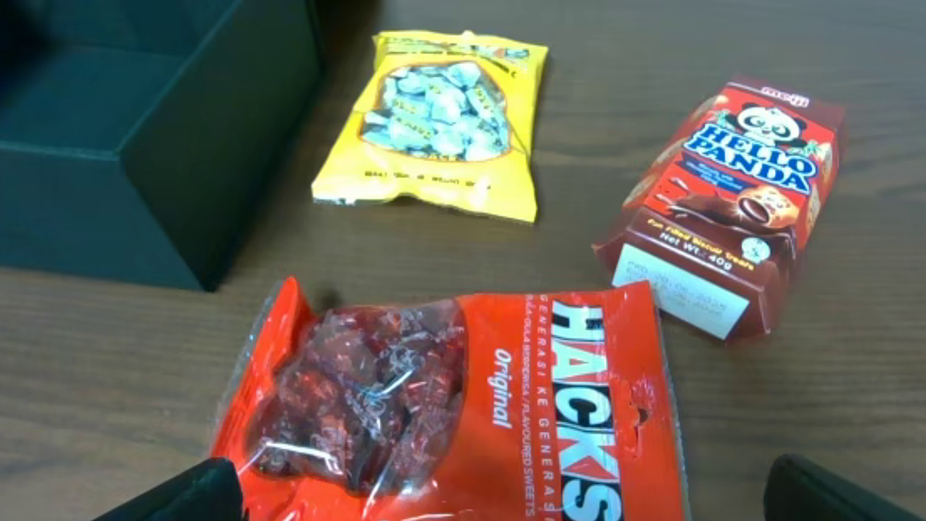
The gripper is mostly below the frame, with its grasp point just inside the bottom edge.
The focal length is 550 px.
Q1. After going 200 millimetres forward, am I still short of the red Hello Panda carton at (727,200)?
A1. no

Q2. wrist cam says up or down from the gripper axis for the red Hello Panda carton at (727,200)?
A2. up

Q3. Operator question: is the red Hello Panda carton at (727,200) on the right of the gripper?
A3. yes

